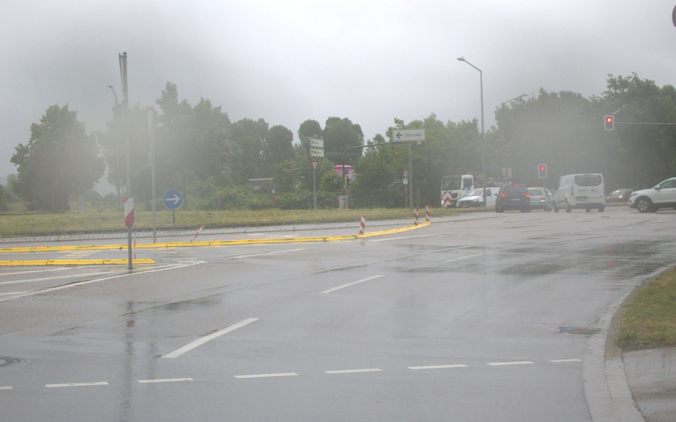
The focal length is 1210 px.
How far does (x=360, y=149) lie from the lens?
45742mm

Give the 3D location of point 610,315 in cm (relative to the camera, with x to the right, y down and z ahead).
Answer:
(314, 120, 1395)

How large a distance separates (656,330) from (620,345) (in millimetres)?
729

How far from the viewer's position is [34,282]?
18176 millimetres

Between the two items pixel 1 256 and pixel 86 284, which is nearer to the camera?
pixel 86 284

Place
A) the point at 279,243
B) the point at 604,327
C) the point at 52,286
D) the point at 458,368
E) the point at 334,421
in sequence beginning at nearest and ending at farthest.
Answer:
the point at 334,421 < the point at 458,368 < the point at 604,327 < the point at 52,286 < the point at 279,243

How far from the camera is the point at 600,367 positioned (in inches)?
395

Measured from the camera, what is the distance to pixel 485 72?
45208 millimetres

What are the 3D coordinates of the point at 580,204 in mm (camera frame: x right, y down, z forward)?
(12576, -329, 62921)

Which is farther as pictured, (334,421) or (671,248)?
(671,248)

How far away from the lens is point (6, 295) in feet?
52.2

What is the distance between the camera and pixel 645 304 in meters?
13.6

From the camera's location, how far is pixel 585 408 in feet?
27.2

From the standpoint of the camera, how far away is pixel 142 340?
20.9 metres

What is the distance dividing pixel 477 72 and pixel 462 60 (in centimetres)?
89

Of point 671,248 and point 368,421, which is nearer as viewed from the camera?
point 368,421

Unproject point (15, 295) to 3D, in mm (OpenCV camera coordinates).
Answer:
(-4293, 1123, 16095)

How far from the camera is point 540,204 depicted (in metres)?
69.2

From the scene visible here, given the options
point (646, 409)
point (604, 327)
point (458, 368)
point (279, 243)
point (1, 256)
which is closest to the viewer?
point (646, 409)

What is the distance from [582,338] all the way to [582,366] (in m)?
1.87

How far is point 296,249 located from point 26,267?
20.0 feet

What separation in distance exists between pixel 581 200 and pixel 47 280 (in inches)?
1853

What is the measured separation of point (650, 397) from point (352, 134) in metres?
37.3
